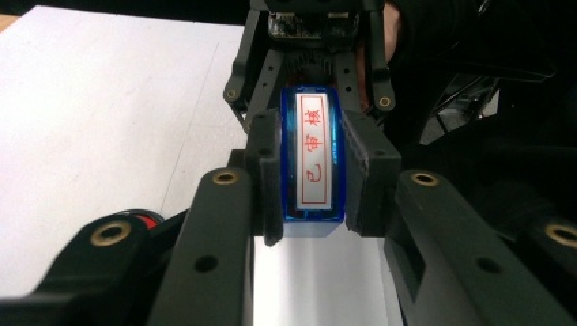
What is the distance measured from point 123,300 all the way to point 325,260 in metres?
0.21

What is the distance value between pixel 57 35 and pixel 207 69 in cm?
23.0

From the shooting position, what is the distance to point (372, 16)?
6.56 inches

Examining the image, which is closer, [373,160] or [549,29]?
[373,160]

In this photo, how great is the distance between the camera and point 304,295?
0.23m

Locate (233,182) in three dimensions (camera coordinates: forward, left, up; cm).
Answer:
(7.8, 1.5, -0.5)

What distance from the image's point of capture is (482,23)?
0.32 metres

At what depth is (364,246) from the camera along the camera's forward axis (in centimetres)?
25.6

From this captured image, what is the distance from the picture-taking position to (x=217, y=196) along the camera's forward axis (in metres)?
0.07

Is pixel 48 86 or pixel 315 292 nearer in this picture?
pixel 315 292

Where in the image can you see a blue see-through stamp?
(313,220)

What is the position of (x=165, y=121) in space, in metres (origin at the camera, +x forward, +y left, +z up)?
(0.332, 0.139, 0.047)

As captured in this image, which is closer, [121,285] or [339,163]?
[121,285]

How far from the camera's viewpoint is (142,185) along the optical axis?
0.28 m

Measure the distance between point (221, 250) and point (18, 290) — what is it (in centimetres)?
24.8

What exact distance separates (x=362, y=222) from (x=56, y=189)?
28.9cm

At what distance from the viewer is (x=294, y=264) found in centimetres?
24.0

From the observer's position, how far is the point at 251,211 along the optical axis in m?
0.07
